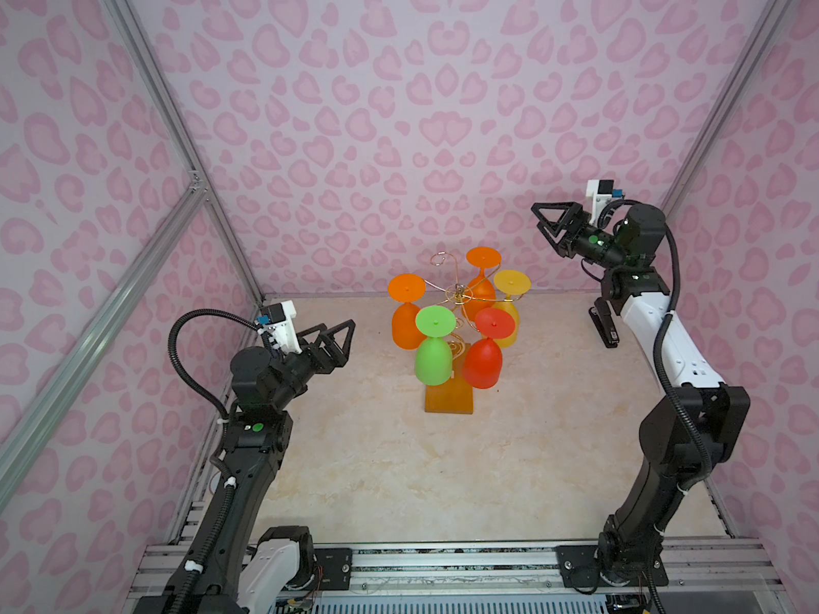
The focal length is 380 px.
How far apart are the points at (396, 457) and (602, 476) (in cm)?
47.0
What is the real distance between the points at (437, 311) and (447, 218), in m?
0.436
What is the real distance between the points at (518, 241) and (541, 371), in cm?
38.1
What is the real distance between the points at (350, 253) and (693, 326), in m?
0.945
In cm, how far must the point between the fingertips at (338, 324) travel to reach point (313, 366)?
10.4
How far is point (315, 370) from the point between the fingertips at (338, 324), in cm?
10.5
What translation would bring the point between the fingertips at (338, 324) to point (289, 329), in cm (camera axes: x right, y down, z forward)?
-6.1, 0.8, -9.1
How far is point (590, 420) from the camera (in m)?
0.957
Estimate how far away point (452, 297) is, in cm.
78.9
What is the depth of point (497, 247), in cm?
112.9
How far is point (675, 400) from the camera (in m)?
0.461
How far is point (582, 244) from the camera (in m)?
0.704
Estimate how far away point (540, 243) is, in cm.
112.6
